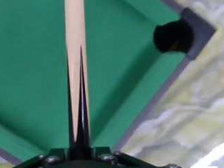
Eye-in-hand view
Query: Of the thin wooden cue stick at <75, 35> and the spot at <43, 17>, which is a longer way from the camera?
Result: spot at <43, 17>
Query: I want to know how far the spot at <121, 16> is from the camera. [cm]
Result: 31.4
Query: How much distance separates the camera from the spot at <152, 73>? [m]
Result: 0.320
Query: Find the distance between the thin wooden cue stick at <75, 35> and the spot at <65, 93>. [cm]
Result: 16.8
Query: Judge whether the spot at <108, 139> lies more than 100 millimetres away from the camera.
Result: Yes
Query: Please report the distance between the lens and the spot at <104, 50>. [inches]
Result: 12.6
